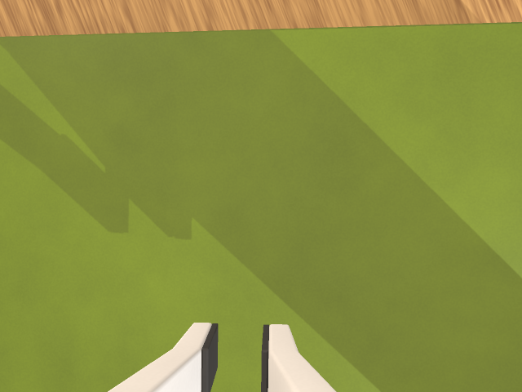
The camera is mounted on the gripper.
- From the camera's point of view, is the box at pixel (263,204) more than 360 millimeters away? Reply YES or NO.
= NO.
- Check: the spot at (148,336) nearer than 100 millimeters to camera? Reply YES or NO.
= NO.
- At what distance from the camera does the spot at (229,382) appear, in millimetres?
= 178
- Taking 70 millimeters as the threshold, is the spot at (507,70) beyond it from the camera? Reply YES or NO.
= YES.
